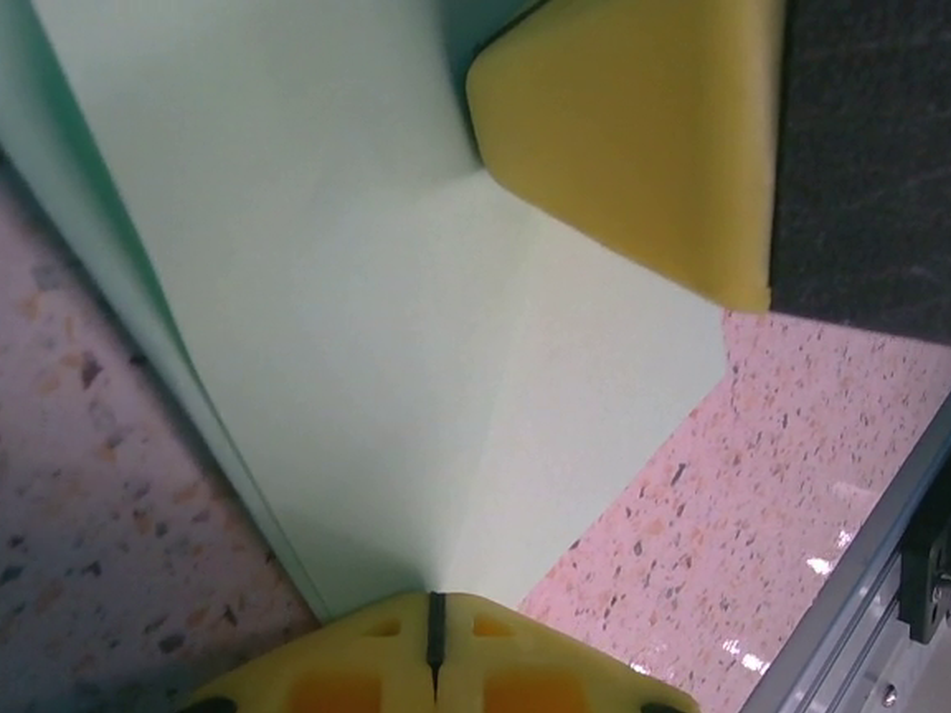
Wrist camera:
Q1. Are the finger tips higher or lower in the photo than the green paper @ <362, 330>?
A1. Lower.

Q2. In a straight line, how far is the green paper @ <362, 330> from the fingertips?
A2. 4.6 cm.

